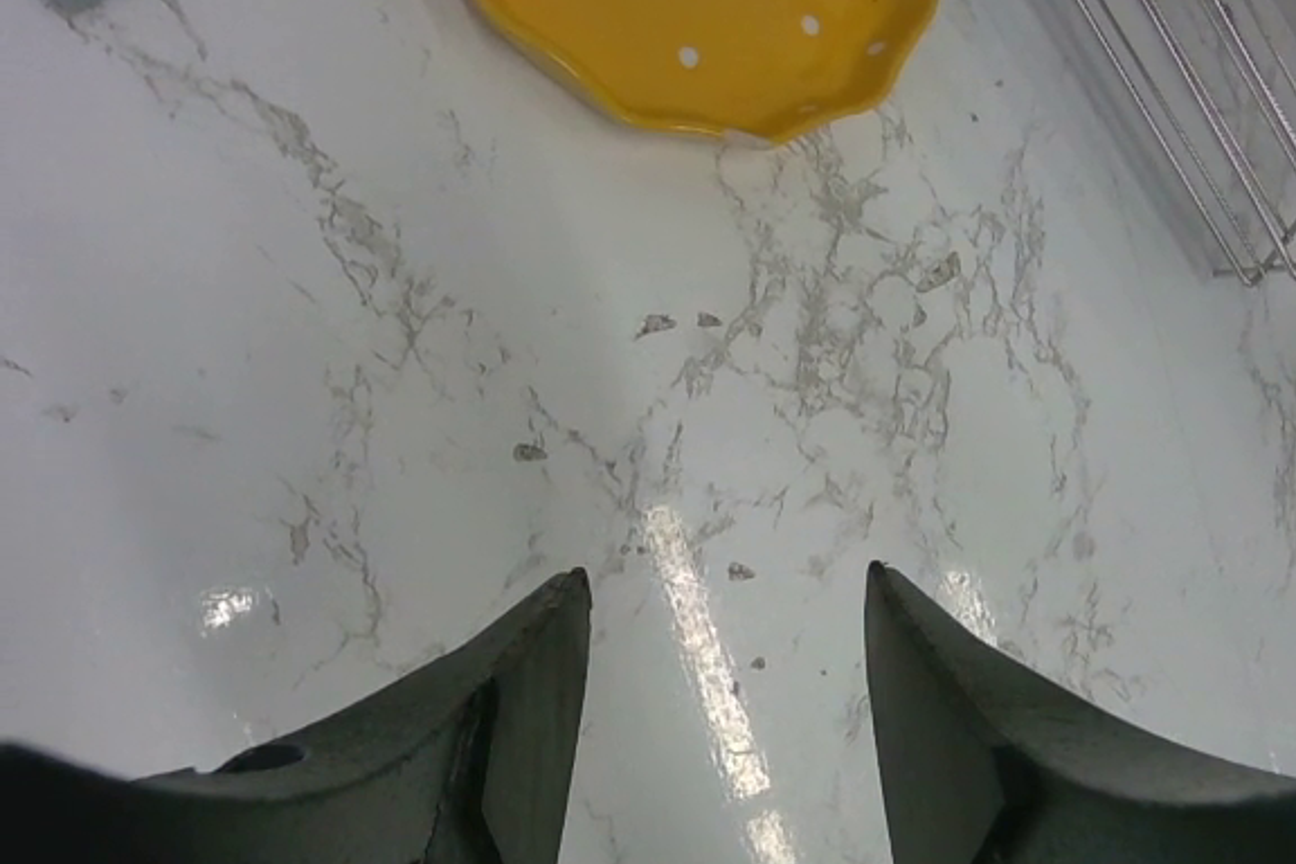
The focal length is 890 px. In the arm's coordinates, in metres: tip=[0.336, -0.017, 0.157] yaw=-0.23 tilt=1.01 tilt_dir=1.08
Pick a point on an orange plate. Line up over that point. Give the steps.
Orange plate: at (768, 37)
Where the gripper would land: (553, 570)
Offset right in the picture ≈ 0.071 m
Offset up in the picture ≈ 0.191 m
Picture right, in the arm's axes = (cos(yaw), sin(yaw)) = (cos(-0.23), sin(-0.23)) = (0.974, -0.228)
Picture up, in the arm's axes = (-sin(yaw), cos(yaw)) = (0.228, 0.974)
Move = offset right × picture right + offset up × picture up = 0.071 × (0.974, -0.228) + 0.191 × (0.228, 0.974) = (0.113, 0.170) m
Goal = tip + move = (0.336, -0.017) + (0.113, 0.170) = (0.449, 0.153) m
Distance to move = √(0.113² + 0.170²) = 0.204 m
Lined up already (within 0.02 m)? 0.204 ≥ 0.02, so no
